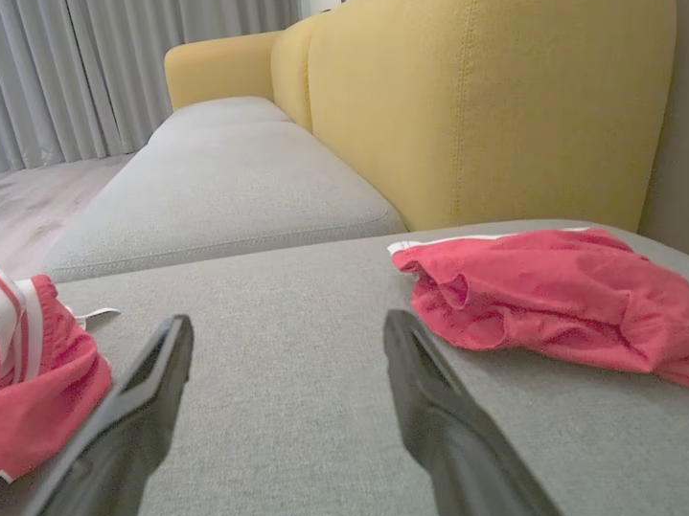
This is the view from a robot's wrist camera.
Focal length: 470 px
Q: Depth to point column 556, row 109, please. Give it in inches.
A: ~24.9 in
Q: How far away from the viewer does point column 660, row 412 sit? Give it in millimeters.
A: ~262 mm
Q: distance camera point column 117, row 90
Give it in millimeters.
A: ~3429 mm
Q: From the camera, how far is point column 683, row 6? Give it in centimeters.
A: ~64.9 cm
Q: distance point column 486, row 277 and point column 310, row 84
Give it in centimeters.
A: ~143.9 cm
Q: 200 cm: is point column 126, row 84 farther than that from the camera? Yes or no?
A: Yes
